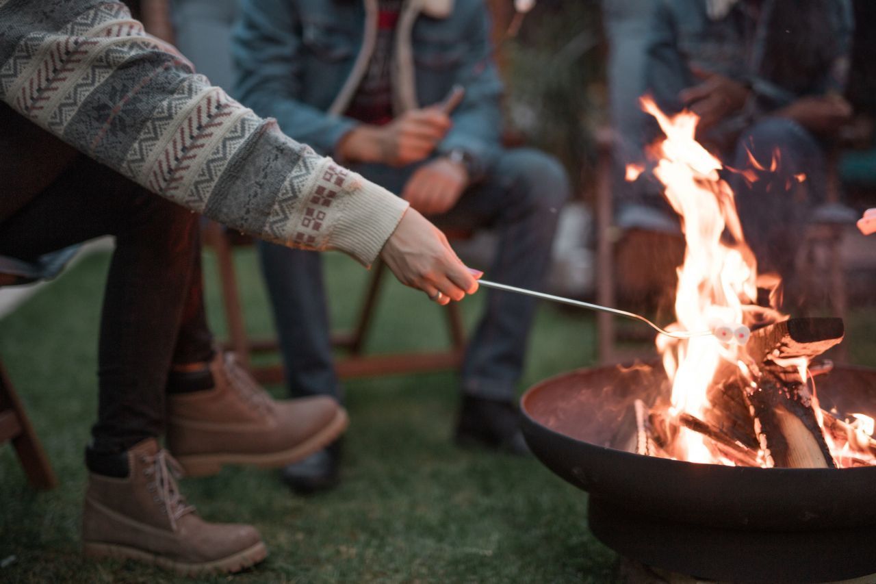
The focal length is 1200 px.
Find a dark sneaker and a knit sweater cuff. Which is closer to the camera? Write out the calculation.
Dark sneaker: pixel (491, 425), depth ≈ 260.3 cm
Knit sweater cuff: pixel (366, 220), depth ≈ 166.5 cm
Comparison: 166.5 < 260.3
Closer: knit sweater cuff
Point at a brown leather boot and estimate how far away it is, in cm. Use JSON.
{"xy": [159, 521], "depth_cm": 193.7}
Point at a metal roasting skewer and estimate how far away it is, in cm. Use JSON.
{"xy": [597, 308], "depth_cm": 175.2}
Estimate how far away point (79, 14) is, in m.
1.654
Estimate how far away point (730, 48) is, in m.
2.852
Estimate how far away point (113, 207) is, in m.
1.865
